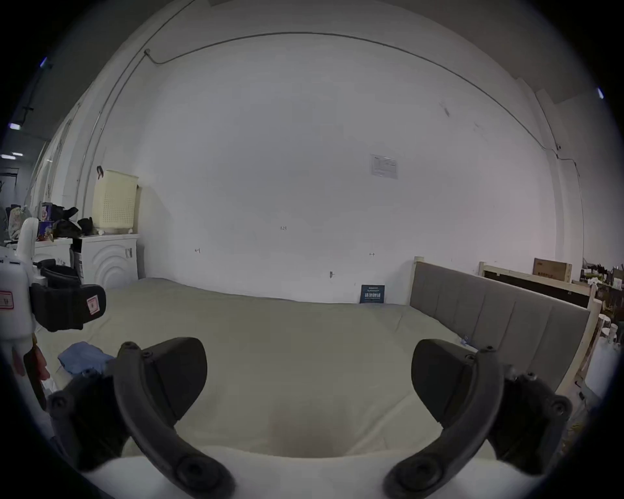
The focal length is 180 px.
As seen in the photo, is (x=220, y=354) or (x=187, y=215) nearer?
(x=220, y=354)

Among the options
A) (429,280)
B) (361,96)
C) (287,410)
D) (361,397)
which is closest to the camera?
(287,410)

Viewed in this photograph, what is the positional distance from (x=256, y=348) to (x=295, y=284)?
0.640m

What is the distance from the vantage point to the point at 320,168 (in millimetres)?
1166

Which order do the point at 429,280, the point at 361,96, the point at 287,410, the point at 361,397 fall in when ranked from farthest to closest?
the point at 361,96, the point at 429,280, the point at 361,397, the point at 287,410

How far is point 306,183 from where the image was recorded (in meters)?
1.172

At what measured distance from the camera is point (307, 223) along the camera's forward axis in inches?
46.78

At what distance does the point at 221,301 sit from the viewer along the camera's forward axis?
3.231 ft

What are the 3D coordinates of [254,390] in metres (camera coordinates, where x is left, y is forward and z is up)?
(0.154, 0.387, -0.375)

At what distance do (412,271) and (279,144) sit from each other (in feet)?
4.255

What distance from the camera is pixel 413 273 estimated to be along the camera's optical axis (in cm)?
116.9

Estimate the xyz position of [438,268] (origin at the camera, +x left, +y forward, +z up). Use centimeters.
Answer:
(-72.4, 89.6, -10.4)

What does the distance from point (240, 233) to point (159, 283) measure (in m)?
0.747

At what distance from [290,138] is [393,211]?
0.886 metres

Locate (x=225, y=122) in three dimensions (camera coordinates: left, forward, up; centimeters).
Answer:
(68.0, 112.5, 100.3)

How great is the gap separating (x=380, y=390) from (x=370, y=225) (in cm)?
99.4

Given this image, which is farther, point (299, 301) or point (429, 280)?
point (299, 301)

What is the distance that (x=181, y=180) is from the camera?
1151 millimetres

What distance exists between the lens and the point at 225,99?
1.102 meters

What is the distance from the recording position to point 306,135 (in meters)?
1.147

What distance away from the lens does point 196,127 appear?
1117mm

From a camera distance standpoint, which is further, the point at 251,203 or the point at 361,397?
the point at 251,203

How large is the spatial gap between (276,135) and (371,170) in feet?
2.375
